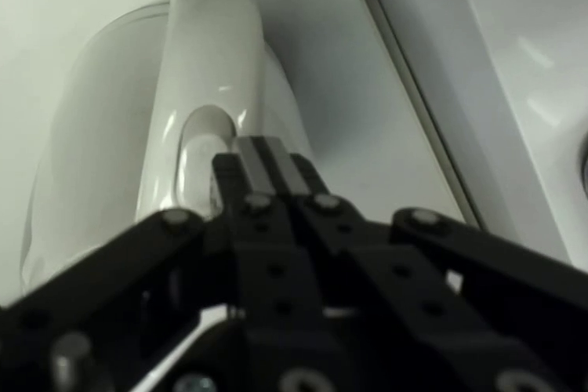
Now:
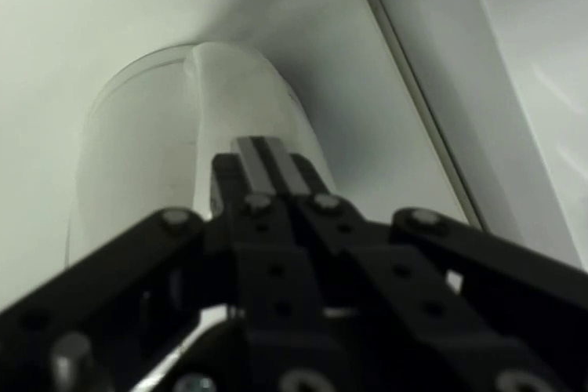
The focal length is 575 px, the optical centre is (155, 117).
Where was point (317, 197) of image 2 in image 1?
on the gripper
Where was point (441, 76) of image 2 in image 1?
[420, 36]
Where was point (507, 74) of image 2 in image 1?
[474, 10]
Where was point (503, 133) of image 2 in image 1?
[476, 84]
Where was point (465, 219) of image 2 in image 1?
[448, 194]
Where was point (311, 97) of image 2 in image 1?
[295, 63]
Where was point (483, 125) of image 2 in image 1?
[458, 80]
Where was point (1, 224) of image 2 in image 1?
out of view
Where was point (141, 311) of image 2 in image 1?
on the gripper
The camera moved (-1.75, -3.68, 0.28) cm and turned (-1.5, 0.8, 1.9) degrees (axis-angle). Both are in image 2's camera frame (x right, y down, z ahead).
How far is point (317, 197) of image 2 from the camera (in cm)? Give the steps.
Match in image 1: it moves with the camera, so can't triangulate
Depth ≈ 13.2 cm
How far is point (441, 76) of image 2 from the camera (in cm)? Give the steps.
Match in image 1: (420, 36)
Lens distortion: small
Without the rotation = (420, 36) rotated by (1.5, -0.8, -1.9) degrees = (408, 13)
Disparity in y = 13 - 76 = -63 px
Pixels from centre = 13 - 117 = -104 px
Depth = (focal length · move down - pixels from centre · move ahead) / disparity = (575 · (-3.68) - (-104) · 0.28) / (-63) = (-2116 - (-29.12)) / (-63) = -2086.88 / (-63) = 33.1 cm
